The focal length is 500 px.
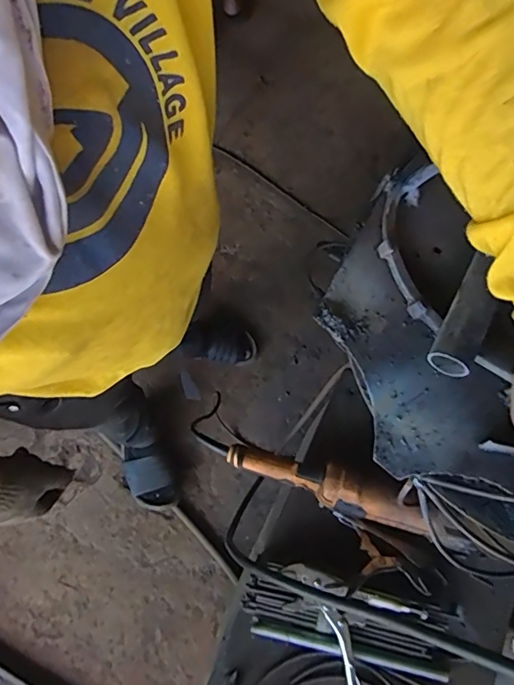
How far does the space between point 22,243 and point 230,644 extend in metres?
0.590

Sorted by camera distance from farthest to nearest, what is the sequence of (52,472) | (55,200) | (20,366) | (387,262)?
(52,472) → (387,262) → (20,366) → (55,200)

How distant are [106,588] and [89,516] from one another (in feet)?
0.519

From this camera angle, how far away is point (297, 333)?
4.235 ft

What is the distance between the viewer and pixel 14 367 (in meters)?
0.333

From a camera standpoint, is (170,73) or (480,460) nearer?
(170,73)

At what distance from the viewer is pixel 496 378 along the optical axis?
42.0 cm

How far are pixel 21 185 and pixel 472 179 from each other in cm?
22.2

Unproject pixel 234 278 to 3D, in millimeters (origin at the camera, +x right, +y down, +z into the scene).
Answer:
(-62, -173, 1347)

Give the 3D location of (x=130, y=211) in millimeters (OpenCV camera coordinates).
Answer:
(-73, -75, 283)

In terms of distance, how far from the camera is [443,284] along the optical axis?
456 millimetres

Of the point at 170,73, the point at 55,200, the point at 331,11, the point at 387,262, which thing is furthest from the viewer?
the point at 387,262

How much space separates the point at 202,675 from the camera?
1.074 m

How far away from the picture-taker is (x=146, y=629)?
110.0cm

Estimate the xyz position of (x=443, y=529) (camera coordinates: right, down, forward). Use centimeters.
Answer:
(23.0, 23.1, 63.2)

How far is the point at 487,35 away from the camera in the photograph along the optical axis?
0.216 meters

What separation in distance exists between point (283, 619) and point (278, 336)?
2.472ft

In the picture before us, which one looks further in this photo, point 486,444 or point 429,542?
point 429,542

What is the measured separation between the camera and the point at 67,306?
0.291 m

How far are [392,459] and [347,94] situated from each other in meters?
1.353

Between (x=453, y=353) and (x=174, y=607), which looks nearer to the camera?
(x=453, y=353)

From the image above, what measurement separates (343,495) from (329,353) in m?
0.666

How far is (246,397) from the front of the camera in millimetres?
1245
